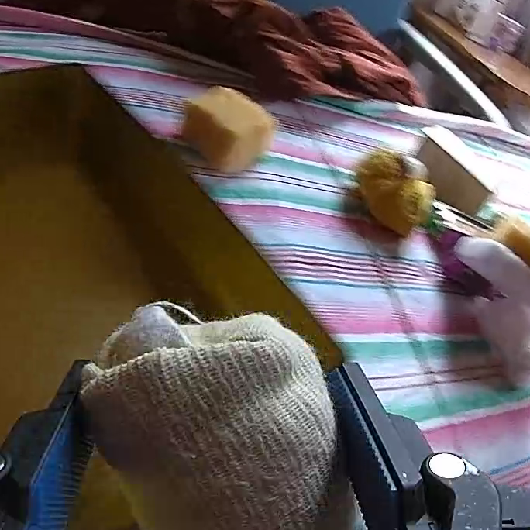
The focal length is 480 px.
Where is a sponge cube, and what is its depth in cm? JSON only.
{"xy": [227, 127], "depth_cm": 34.2}
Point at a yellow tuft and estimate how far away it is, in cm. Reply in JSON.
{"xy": [392, 187], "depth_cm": 35.9}
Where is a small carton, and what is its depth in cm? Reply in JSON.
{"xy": [454, 164], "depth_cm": 42.9}
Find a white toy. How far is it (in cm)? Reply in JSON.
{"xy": [520, 308], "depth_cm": 30.1}
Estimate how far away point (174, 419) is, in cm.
9.0
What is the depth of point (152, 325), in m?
0.11
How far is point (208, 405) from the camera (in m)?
0.09
